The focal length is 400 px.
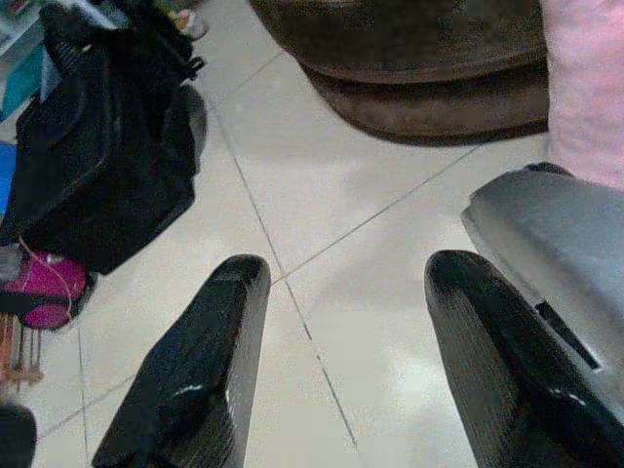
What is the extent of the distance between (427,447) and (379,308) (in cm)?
20.0

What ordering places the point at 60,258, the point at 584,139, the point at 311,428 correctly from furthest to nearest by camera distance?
the point at 60,258 → the point at 311,428 → the point at 584,139

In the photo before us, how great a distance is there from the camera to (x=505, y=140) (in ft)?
2.08

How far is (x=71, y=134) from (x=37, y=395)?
0.59 metres

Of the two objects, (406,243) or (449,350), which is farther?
(406,243)

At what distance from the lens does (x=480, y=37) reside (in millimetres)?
466

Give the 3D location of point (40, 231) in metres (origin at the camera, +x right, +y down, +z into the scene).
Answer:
(-0.582, -0.003, 0.847)

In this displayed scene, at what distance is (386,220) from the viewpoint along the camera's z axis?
0.69 m

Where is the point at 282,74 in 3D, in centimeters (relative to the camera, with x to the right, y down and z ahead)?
(-7.7, -36.8, 93.2)

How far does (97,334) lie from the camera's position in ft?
2.88

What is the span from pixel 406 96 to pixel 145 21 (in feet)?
2.55

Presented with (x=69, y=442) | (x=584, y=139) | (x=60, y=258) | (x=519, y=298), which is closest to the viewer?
(x=519, y=298)

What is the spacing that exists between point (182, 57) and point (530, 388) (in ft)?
4.10

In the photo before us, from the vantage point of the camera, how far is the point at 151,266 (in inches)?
34.75

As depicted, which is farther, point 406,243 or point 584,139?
point 406,243

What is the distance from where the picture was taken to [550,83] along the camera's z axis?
1.392ft

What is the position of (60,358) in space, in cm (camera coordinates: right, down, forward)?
(-57.9, 28.5, 91.0)

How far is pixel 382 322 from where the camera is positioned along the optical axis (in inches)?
24.52

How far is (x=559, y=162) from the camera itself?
1.522ft

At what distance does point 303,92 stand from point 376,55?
14.26 inches

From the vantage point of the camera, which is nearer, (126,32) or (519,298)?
(519,298)

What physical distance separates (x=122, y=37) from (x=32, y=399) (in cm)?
86.6

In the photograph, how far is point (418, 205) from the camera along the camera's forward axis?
0.67 m
